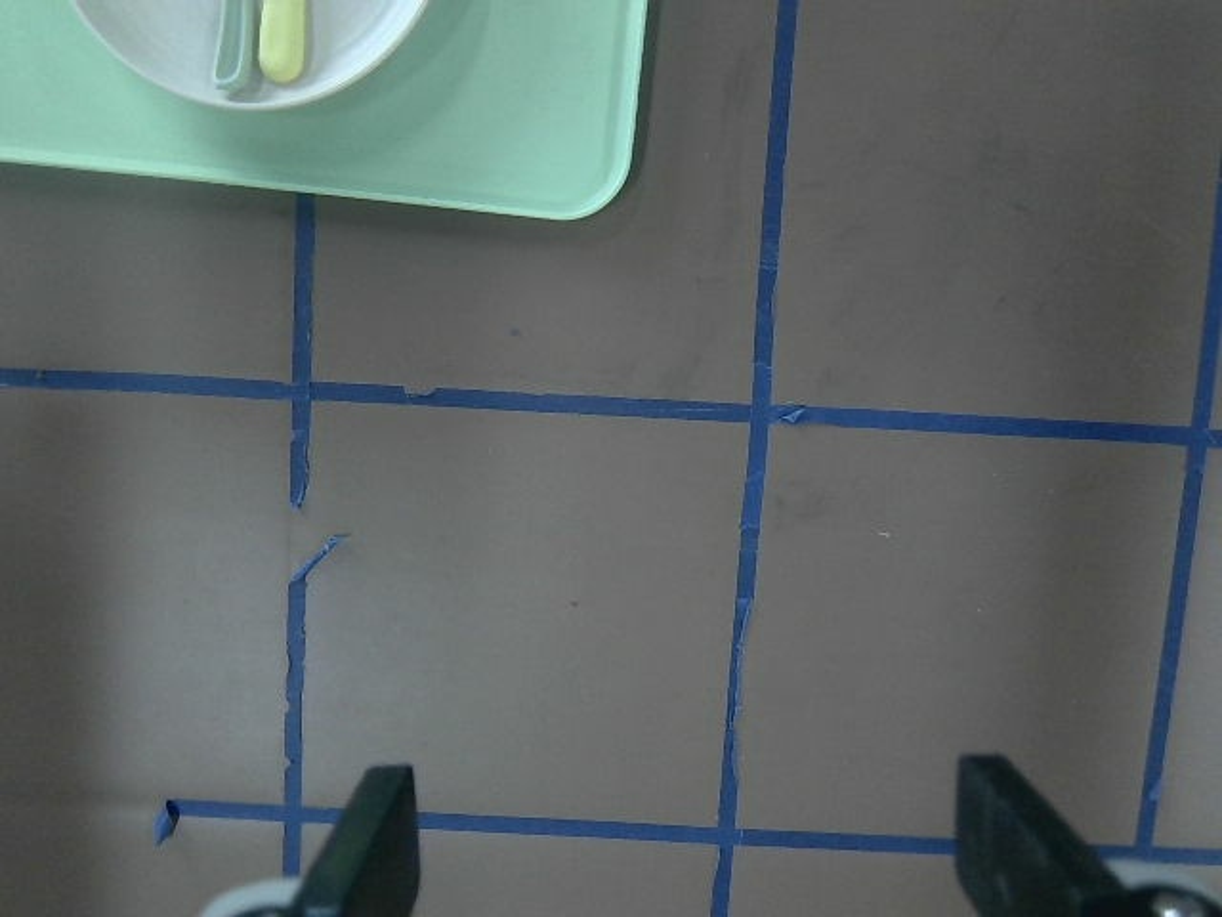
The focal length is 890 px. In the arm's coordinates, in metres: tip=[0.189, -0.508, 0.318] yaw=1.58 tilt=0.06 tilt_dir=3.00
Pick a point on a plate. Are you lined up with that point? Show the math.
Plate: at (365, 41)
Going straight down, the gripper lands at: (637, 542)
Error right in the picture ≈ -0.133 m
Error up in the picture ≈ 0.260 m
Picture right, in the arm's axes = (cos(yaw), sin(yaw)) = (cos(1.58), sin(1.58)) = (-0.009, 1.000)
Picture up, in the arm's axes = (-sin(yaw), cos(yaw)) = (-1.000, -0.009)
Move = error right × picture right + error up × picture up = -0.133 × (-0.009, 1.000) + 0.260 × (-1.000, -0.009) = (-0.259, -0.135) m
Target = tip + move = (0.189, -0.508) + (-0.259, -0.135) = (-0.070, -0.643) m
Length of the move = √((-0.259)² + (-0.135)²) = 0.292 m
Lined up (within 0.02 m)? 0.292 ≥ 0.02, so no
